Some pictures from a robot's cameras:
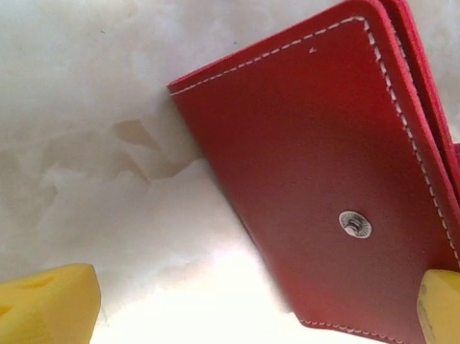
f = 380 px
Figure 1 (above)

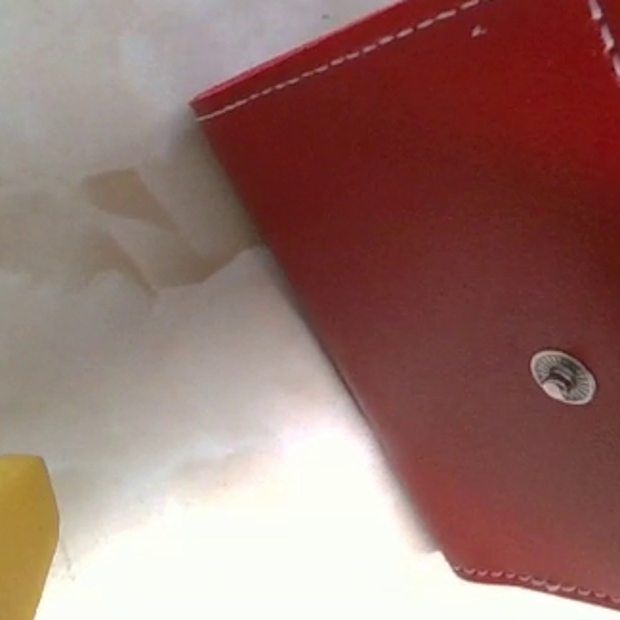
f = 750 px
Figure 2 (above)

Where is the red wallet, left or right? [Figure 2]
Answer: right
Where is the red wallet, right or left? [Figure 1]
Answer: right
